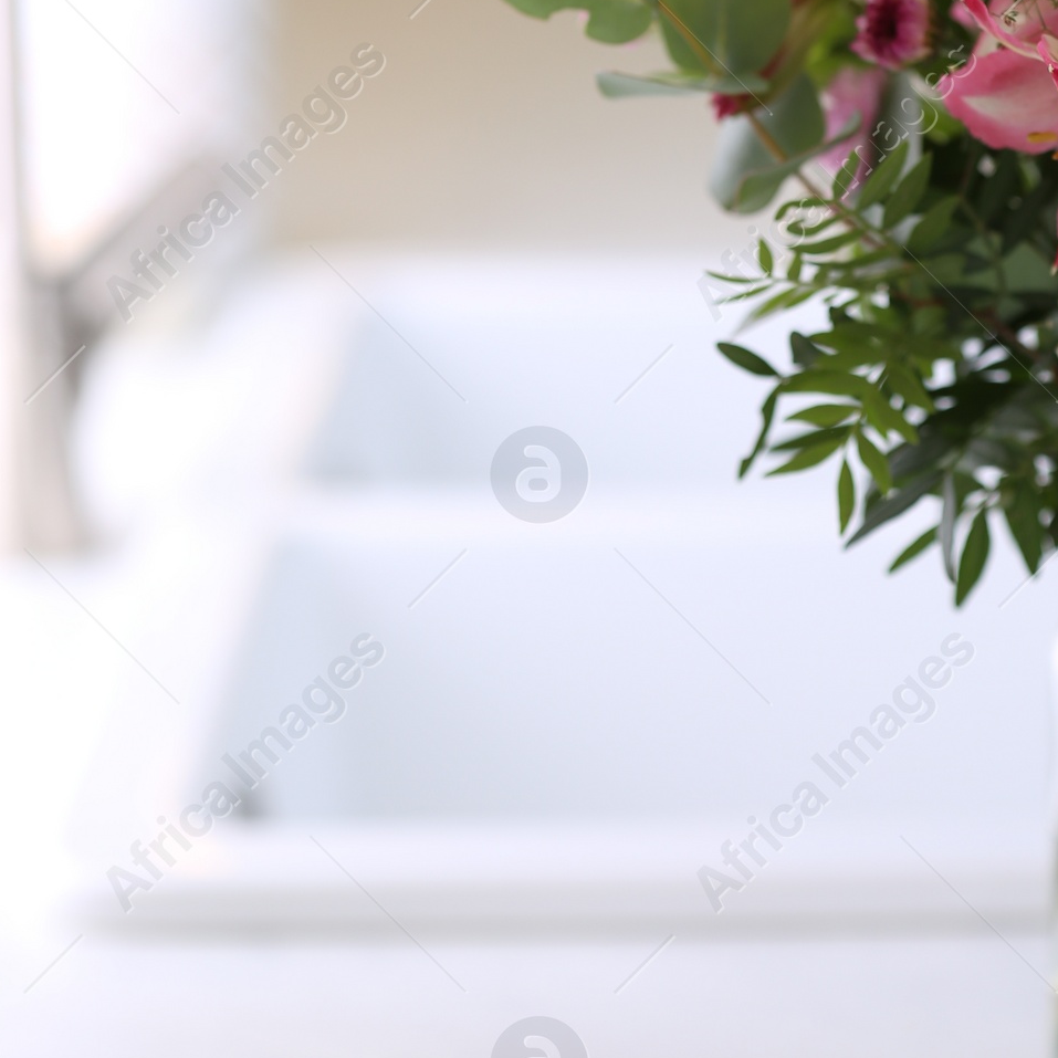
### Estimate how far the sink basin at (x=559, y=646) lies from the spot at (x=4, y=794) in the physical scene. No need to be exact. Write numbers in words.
Twenty-eight centimetres

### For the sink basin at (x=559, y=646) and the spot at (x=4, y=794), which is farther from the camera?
The sink basin at (x=559, y=646)

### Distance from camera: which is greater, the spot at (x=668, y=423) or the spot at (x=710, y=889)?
The spot at (x=668, y=423)

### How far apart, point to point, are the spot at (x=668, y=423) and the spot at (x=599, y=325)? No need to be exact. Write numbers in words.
Six centimetres

